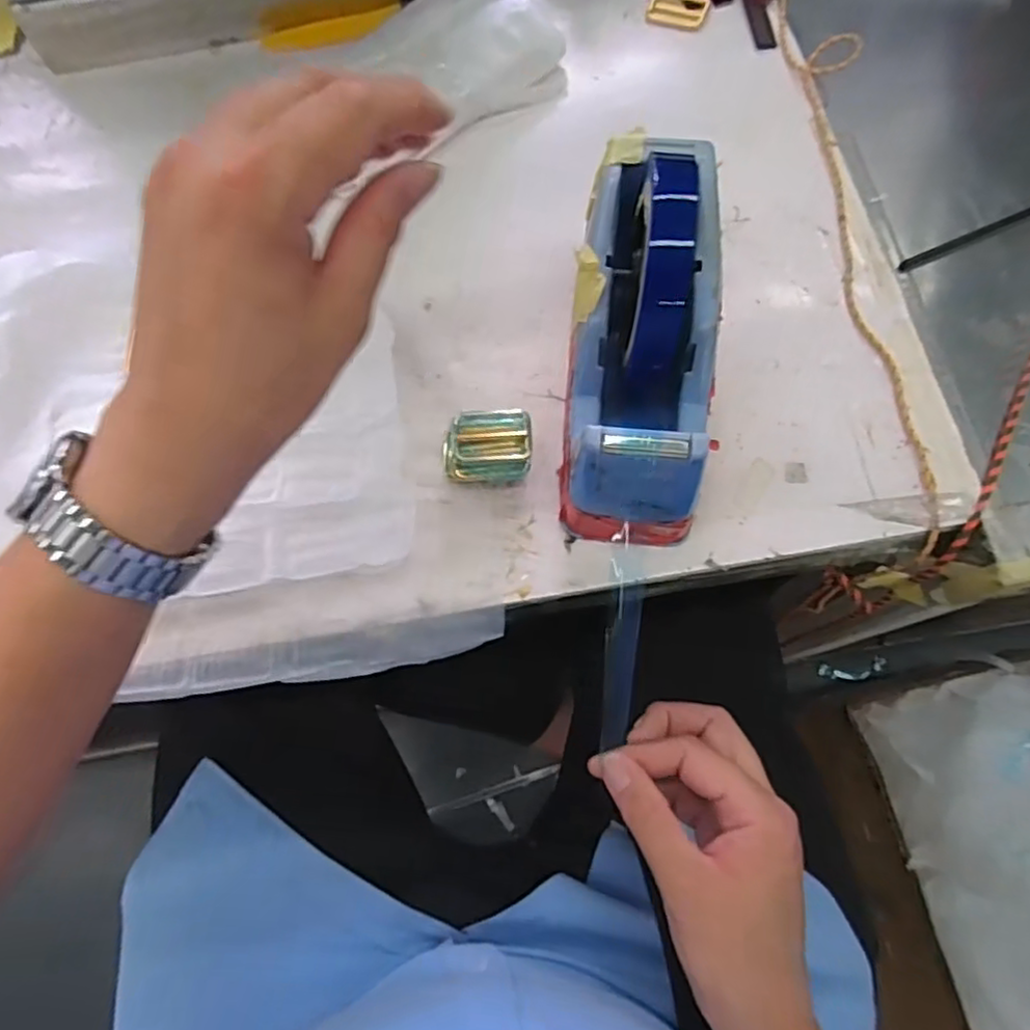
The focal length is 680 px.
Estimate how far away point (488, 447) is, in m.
0.371
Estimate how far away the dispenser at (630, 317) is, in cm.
36.3
